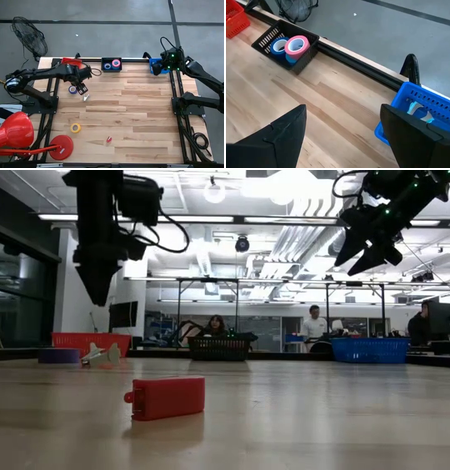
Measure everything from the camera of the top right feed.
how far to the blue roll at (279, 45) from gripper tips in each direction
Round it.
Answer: left 6 in / up 0 in / forward 14 in
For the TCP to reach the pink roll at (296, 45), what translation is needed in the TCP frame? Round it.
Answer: left 4 in / up 0 in / forward 12 in
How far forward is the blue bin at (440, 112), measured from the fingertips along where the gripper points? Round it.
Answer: 5 in
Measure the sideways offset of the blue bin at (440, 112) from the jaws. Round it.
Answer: right 7 in
